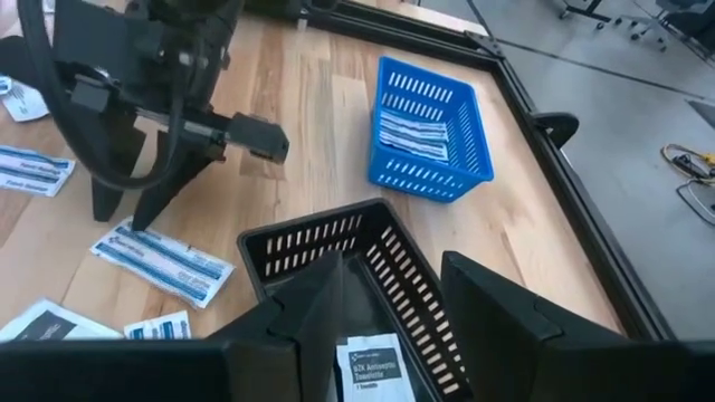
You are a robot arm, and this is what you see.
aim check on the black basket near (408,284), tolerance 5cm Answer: Nope.
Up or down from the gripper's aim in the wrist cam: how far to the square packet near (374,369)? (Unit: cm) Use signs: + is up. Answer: -13.0
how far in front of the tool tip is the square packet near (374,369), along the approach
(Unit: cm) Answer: 8.7
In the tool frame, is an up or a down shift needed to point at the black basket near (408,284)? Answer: down
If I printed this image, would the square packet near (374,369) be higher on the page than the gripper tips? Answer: Nope.
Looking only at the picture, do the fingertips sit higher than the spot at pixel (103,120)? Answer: Nope.
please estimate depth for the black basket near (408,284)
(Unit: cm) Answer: 25.7
